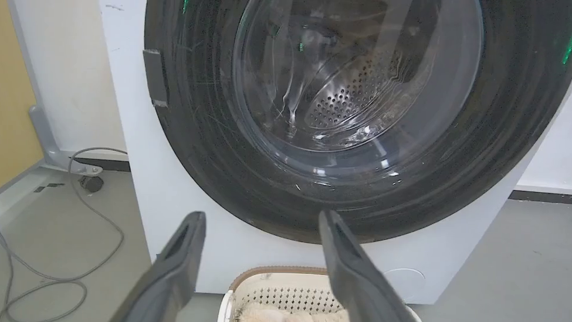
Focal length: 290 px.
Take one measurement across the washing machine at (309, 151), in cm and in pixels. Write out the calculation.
Real size: about 54.5 cm
Endpoints: (128, 151), (533, 151)
Size in pixels = 533 - 128 = 405 px
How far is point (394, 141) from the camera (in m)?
0.450
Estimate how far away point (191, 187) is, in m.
0.451
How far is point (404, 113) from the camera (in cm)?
44.7
